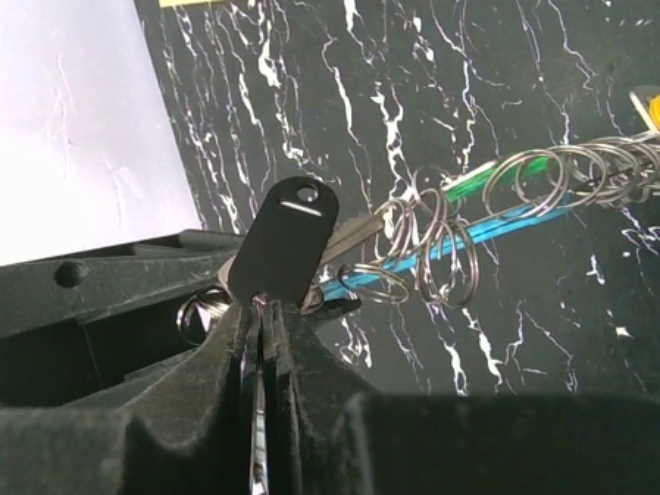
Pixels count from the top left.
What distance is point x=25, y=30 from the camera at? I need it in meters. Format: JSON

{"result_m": 0.672}

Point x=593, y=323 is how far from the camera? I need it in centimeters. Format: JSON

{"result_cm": 33.1}

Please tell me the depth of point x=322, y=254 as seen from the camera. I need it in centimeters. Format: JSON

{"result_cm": 16.3}

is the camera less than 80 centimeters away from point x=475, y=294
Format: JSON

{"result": true}

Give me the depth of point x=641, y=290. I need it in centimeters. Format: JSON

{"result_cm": 30.4}

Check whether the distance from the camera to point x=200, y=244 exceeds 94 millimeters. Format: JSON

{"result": true}

